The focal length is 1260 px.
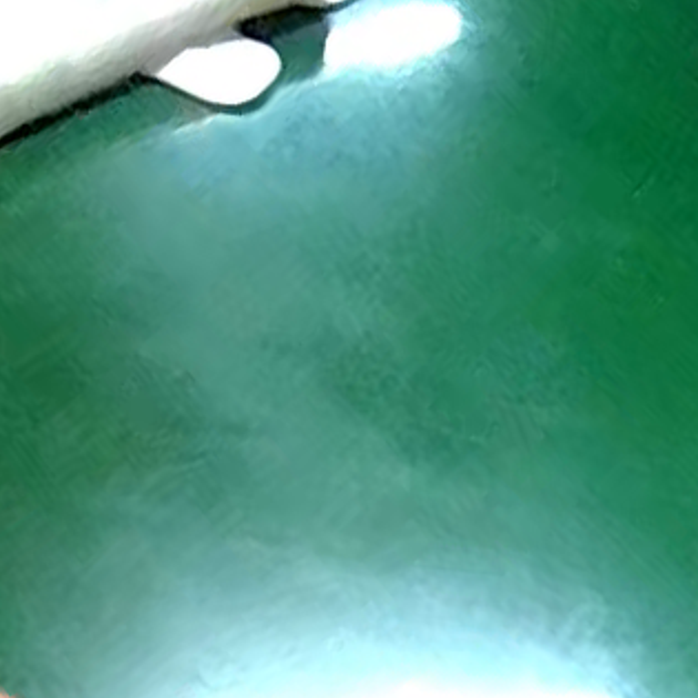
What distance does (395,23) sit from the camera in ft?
2.128

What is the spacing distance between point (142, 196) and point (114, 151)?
0.132ft

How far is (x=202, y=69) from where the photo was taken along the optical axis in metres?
0.604

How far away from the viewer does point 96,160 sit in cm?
56.7

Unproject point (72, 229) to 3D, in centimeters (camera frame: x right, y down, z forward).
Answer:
(-11.9, -5.1, 53.2)

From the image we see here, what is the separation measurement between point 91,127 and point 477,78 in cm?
18.9

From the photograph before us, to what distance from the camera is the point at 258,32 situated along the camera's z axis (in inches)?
24.22

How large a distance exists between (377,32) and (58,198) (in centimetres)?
20.0

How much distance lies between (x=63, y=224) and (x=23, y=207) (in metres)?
0.024

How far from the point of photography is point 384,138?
0.561m

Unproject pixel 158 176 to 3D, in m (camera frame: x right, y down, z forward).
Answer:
(-0.084, -0.077, 0.550)

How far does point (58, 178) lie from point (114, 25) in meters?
0.082

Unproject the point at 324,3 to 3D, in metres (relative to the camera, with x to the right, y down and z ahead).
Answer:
(-0.012, -0.173, 0.622)

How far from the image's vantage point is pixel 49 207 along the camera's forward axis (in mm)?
544

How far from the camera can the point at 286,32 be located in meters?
0.621

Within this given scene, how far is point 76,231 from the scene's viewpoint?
0.531 meters

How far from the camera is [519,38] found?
669 millimetres
